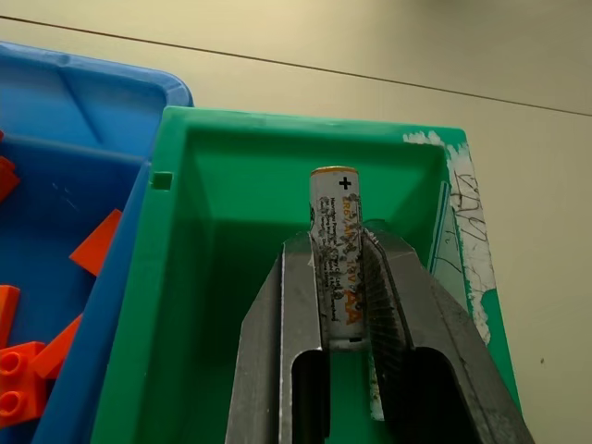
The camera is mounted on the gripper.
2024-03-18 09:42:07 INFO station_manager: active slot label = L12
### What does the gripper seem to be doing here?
Picking up or placing a battery

### Depth estimate for the green bin near [130, 370], please. Use cm. Just the number.
9.3

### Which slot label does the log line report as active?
L12

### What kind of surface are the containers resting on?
They are resting on a plain, pale beige surface with a thin dark line running across it.

### Could you work out the distance between point [250, 385] and the green bin near [130, 370]? Use cm. Just the number.
5.2

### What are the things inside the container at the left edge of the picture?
Orange-red toy building bricks

